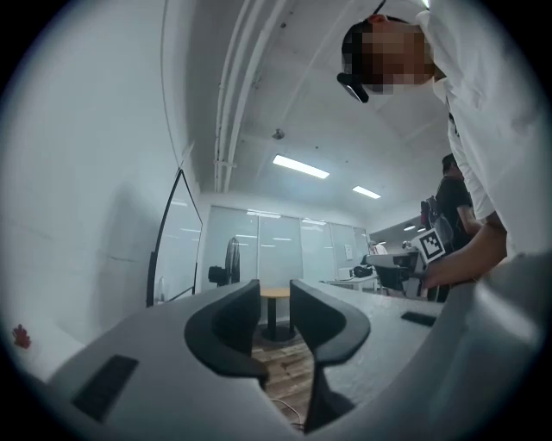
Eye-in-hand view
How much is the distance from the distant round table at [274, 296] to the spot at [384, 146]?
441 centimeters
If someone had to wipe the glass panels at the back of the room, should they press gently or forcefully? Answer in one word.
Gently
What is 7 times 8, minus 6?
It is 50
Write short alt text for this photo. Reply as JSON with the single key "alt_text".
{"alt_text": "Fisheye view past a gripper's jaws into a bright office, with people standing on the right"}
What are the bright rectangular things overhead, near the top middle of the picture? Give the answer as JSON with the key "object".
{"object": "ceiling lights"}
